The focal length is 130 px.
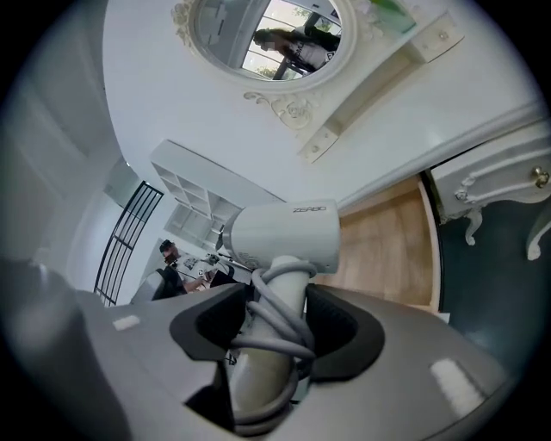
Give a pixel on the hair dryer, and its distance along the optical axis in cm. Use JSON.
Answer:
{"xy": [284, 238], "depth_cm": 10.3}

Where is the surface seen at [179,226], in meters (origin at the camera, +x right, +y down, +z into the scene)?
(-2.712, 0.200, 3.184)

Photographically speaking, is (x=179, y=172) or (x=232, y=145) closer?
(x=232, y=145)

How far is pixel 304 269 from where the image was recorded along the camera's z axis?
97 mm

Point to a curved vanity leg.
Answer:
(473, 221)

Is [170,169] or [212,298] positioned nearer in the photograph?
[212,298]

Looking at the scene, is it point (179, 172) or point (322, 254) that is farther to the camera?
point (179, 172)

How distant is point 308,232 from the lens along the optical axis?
0.325ft

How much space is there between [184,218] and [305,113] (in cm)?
395.8

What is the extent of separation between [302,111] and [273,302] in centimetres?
61.2

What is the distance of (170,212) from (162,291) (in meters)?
3.442

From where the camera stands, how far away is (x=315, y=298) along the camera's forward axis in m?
0.084

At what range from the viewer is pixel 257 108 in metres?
0.473

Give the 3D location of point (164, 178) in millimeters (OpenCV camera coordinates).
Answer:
(-1128, -419, 1043)

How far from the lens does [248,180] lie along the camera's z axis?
108.7cm

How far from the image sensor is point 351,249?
330 mm

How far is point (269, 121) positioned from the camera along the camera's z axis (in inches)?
20.63

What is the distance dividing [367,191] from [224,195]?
99.5 cm

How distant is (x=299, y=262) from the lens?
0.319 feet
